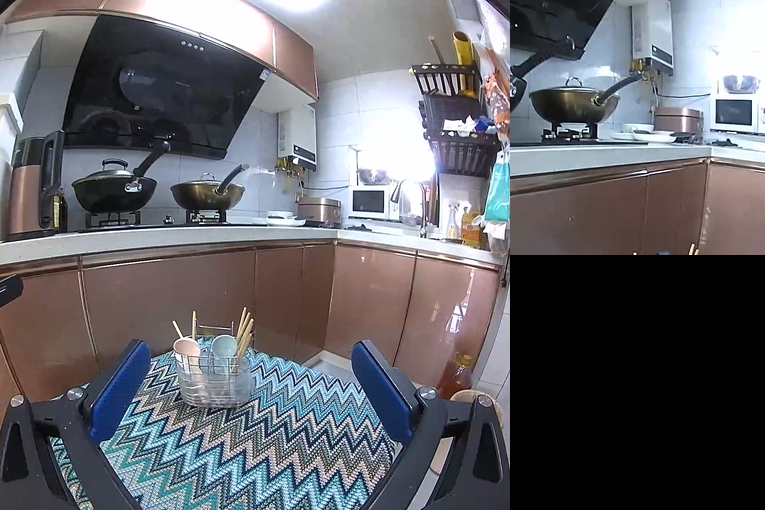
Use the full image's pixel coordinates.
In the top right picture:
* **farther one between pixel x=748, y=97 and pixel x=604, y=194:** pixel x=748, y=97
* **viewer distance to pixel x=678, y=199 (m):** 1.1
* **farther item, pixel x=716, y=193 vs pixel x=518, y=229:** pixel x=716, y=193
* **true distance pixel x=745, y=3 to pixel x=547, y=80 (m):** 1.5
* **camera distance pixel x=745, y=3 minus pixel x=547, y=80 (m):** 0.6
